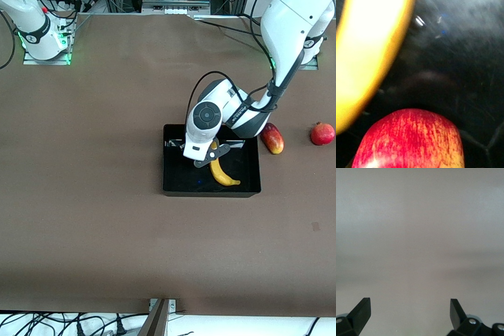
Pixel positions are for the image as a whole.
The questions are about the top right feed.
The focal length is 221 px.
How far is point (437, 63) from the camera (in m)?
0.164
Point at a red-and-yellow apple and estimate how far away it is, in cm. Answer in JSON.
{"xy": [406, 156], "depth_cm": 10.4}
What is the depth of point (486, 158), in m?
0.184
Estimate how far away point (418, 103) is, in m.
0.175
